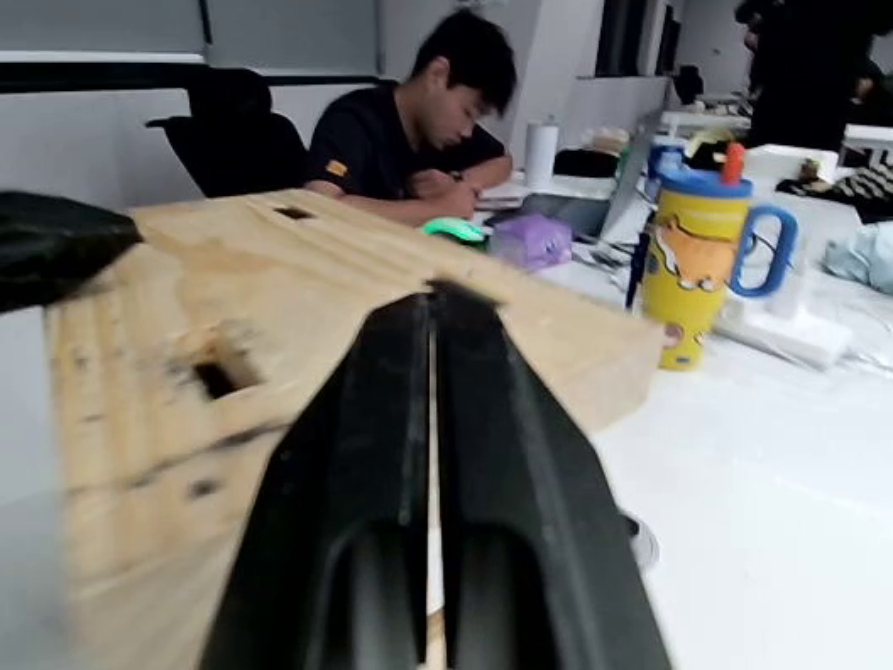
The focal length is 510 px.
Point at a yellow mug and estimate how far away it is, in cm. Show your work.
Position in the image: (704, 222)
Endpoints: (694, 366), (734, 184)
Size in pixels = sqrt((734 - 694)^2 + (366 - 184)^2) = 186 px
Real size: about 20.1 cm
Distance = focal length * real size / size in pixels = 510 * 20.1 / 186 = 55.1 cm
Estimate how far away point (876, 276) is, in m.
0.791
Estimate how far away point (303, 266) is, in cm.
20.6
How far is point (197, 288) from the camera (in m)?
0.183
